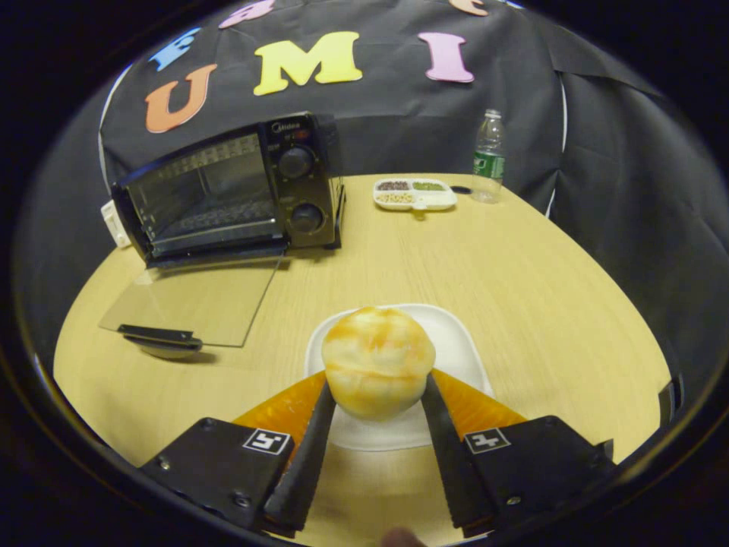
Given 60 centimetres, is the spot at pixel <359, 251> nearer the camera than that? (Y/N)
Y.

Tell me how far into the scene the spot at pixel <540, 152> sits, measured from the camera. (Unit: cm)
61.8 centimetres.

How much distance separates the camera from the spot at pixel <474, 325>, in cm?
21.3 centimetres.

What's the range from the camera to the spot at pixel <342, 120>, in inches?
25.6 inches.

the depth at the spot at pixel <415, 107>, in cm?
61.4 centimetres.

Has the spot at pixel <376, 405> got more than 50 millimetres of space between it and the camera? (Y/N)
Y.

